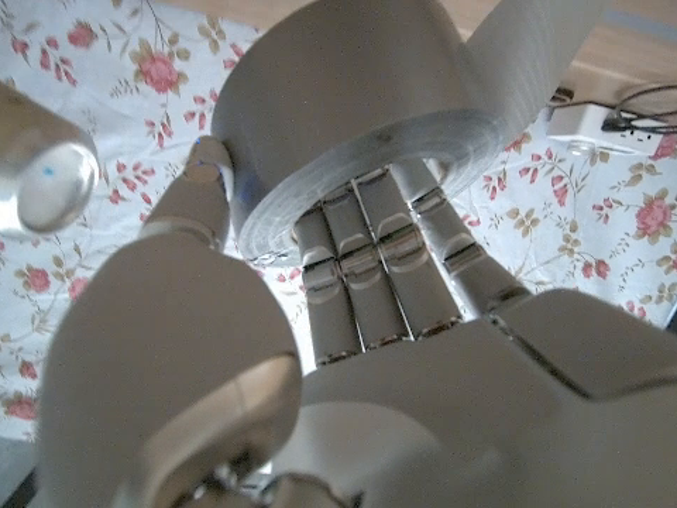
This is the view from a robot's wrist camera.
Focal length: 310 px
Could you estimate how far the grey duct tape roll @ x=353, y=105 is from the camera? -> roughly 4 inches
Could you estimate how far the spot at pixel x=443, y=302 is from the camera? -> roughly 4 inches
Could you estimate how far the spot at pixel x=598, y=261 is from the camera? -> roughly 22 inches
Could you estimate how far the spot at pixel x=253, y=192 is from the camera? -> roughly 4 inches
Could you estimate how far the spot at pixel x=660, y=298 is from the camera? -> roughly 23 inches
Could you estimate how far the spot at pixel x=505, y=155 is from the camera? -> roughly 21 inches
